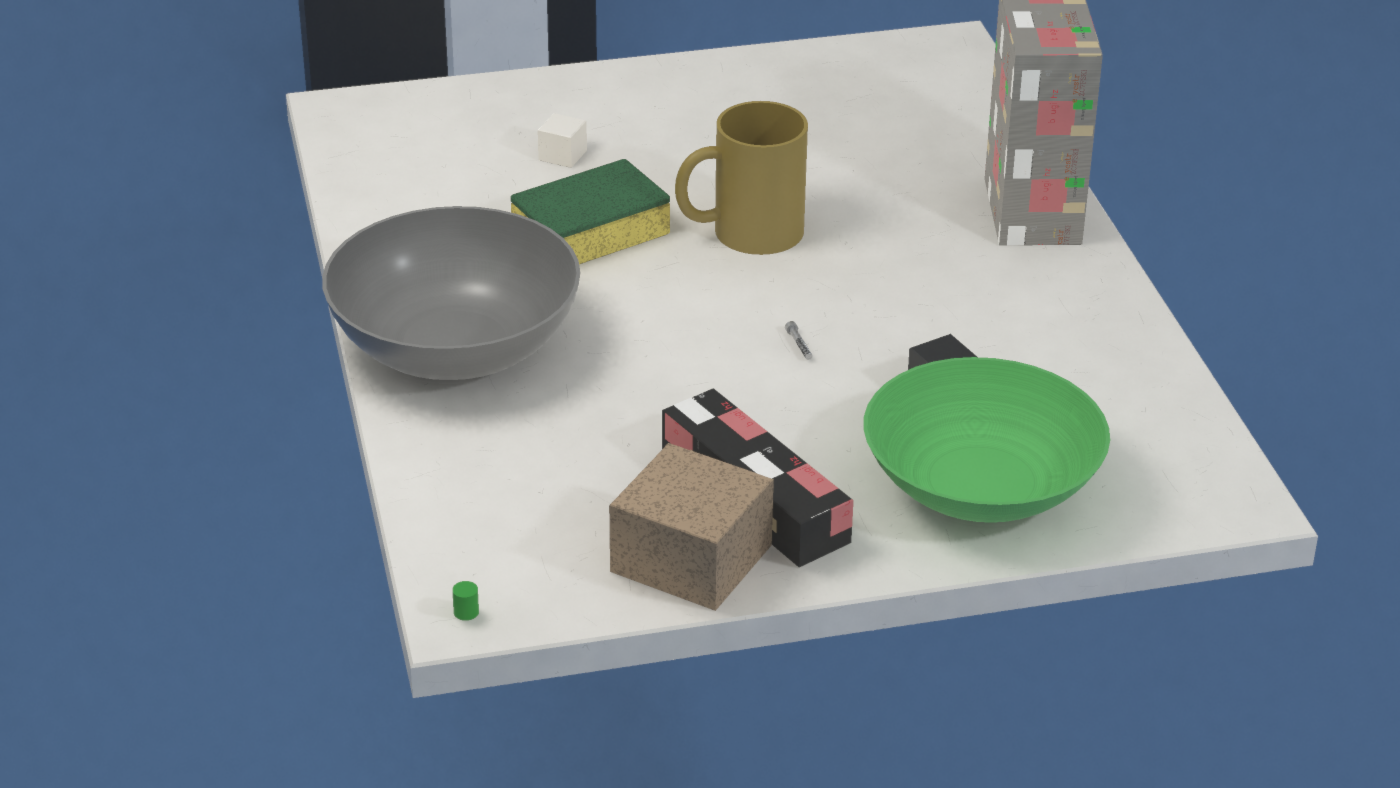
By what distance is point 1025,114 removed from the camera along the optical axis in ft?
6.94

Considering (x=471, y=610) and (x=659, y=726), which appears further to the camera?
(x=659, y=726)

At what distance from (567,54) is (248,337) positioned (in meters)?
0.67

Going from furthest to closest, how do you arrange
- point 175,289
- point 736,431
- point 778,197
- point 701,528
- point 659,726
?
1. point 175,289
2. point 659,726
3. point 778,197
4. point 736,431
5. point 701,528

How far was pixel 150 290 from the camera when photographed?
3.36m

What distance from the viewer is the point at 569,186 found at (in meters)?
2.19

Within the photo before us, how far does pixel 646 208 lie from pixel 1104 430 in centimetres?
44.9

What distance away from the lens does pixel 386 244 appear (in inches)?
82.55

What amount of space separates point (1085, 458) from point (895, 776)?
33.06 inches

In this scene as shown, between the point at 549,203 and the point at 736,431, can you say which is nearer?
the point at 736,431

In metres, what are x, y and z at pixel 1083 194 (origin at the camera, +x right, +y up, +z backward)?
(0.303, 0.158, -2.160)

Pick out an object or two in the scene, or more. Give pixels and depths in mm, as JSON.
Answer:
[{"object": "cap", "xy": [465, 600], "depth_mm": 1801}]

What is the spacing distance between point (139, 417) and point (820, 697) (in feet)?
2.95

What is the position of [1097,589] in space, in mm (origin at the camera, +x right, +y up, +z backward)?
(273, -134, -1876)

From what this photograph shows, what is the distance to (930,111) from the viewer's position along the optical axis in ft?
7.74

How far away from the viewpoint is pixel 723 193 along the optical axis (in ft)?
7.08

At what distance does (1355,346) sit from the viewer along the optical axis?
3287 mm

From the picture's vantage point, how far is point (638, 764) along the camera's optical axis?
106.09 inches
